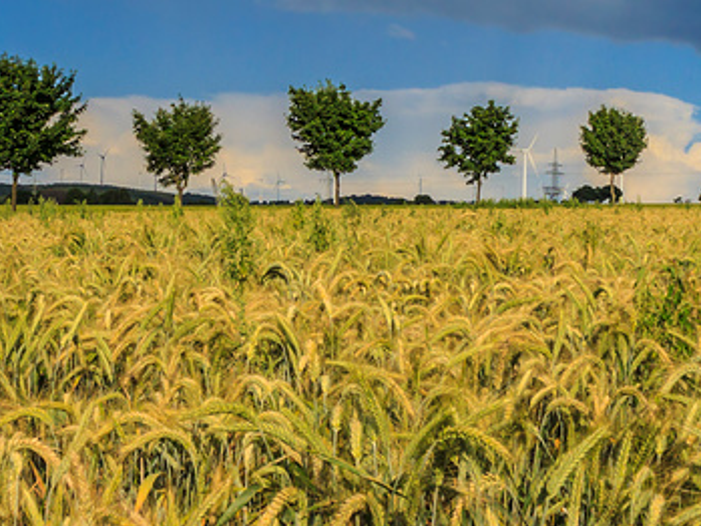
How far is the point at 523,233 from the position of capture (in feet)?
45.3

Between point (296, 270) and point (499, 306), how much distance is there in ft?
6.39

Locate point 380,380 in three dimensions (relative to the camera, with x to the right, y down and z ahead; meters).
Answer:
(0.09, 0.41, 3.23)

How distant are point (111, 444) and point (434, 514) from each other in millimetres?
1154

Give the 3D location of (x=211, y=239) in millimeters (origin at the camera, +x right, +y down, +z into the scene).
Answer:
(-1642, -267, 10293)

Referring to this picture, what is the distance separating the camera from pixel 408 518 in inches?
91.4

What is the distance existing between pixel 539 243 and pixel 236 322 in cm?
754

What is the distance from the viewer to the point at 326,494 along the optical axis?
2514mm

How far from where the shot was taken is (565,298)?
19.9 feet

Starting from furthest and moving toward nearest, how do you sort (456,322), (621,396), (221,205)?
(221,205) → (456,322) → (621,396)

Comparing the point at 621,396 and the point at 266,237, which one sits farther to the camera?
the point at 266,237

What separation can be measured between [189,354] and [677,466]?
2121 mm

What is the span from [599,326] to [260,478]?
2867mm

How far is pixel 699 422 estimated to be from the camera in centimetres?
290

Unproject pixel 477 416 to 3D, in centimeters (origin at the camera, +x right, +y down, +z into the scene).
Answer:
(33, 42, 258)

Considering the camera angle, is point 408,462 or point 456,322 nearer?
point 408,462

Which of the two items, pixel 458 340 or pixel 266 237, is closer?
pixel 458 340

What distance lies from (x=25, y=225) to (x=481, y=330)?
1322 cm

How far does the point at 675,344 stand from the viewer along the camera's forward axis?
469cm

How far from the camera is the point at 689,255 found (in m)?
8.26

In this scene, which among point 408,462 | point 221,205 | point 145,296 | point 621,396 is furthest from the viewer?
point 221,205

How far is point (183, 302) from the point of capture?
5126 millimetres

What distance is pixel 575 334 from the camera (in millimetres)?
4555
